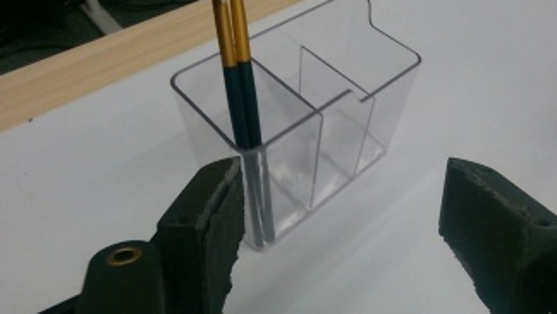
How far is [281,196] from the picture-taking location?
199 millimetres

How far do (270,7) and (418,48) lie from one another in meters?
0.179

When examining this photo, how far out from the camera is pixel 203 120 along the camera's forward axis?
166mm

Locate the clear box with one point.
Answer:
[351,102]

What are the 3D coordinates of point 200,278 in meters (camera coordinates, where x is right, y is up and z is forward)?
(-0.014, -0.023, 0.071)

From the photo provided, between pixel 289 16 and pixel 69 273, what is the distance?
0.298 meters

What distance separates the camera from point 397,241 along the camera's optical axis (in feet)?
0.770

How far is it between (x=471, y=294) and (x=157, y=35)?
37.1cm

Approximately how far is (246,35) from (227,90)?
29 millimetres

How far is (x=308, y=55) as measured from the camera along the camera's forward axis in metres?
0.225

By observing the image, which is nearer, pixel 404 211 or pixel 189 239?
pixel 189 239

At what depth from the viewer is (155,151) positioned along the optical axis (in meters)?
0.281

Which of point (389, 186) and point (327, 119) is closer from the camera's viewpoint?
point (327, 119)

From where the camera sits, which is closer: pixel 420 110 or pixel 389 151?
pixel 389 151

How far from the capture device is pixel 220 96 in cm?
20.7

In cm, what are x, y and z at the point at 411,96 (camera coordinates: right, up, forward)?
(11.5, 5.2, 31.3)

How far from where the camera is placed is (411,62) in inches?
8.44

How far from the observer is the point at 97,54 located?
382 mm
